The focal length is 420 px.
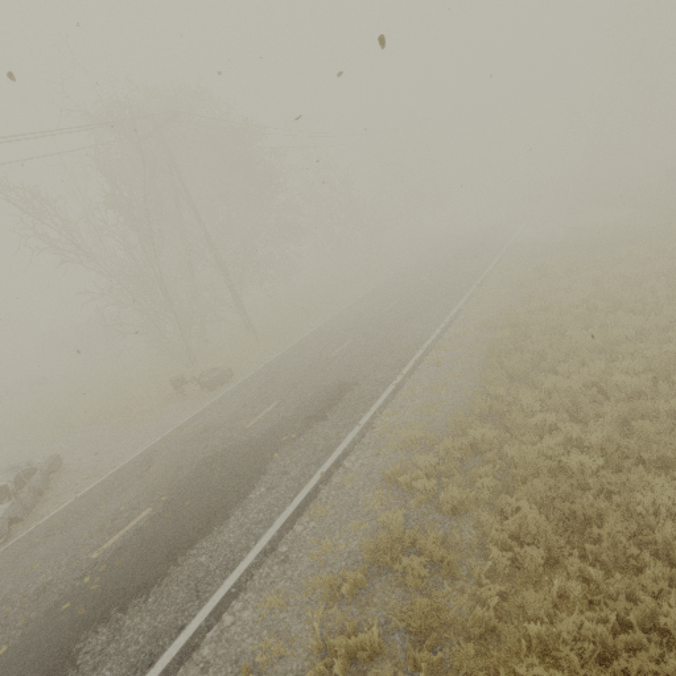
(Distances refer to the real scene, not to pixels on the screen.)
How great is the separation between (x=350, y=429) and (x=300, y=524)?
3.14 m

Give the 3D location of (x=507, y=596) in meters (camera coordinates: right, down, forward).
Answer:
(2.39, 3.66, 6.04)

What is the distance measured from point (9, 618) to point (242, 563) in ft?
15.1

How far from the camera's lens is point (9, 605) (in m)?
8.12

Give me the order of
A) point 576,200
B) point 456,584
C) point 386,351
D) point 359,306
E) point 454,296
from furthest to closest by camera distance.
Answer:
1. point 576,200
2. point 359,306
3. point 454,296
4. point 386,351
5. point 456,584

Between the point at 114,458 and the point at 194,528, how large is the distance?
693 centimetres

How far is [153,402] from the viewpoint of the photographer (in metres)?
18.3

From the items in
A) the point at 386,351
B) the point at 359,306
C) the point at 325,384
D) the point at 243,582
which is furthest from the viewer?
the point at 359,306

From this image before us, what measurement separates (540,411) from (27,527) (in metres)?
13.8

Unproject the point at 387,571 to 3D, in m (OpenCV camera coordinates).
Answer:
(0.78, 3.74, 6.79)

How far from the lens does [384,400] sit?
12034mm

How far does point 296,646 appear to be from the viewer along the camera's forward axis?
6.01m

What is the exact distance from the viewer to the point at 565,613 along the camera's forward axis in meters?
5.24

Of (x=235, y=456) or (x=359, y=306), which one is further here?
(x=359, y=306)

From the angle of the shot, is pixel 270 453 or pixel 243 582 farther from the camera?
pixel 270 453

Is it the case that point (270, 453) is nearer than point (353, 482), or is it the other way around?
point (353, 482)

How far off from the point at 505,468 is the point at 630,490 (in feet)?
6.91

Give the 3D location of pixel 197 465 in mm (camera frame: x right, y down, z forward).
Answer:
(-3822, 3444, 11281)

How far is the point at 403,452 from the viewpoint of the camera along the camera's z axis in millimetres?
9681

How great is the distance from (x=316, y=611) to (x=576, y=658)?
3430 mm

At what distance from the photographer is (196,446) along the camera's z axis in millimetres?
12403

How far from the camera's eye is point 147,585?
763 cm
